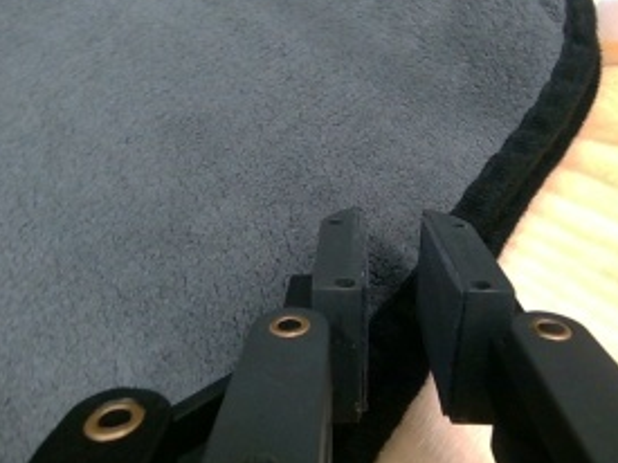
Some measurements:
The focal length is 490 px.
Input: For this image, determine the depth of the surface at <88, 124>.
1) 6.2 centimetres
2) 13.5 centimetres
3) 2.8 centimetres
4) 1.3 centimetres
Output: 2) 13.5 centimetres
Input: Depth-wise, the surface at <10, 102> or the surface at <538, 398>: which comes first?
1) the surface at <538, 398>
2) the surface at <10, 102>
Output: 1) the surface at <538, 398>
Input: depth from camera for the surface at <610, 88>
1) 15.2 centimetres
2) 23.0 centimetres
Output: 1) 15.2 centimetres
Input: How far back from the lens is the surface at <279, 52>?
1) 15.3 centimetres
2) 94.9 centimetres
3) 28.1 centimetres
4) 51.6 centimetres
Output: 1) 15.3 centimetres
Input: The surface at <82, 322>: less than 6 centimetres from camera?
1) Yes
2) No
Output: 2) No
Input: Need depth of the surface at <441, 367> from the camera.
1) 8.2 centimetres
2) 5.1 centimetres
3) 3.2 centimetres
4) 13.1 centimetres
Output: 1) 8.2 centimetres
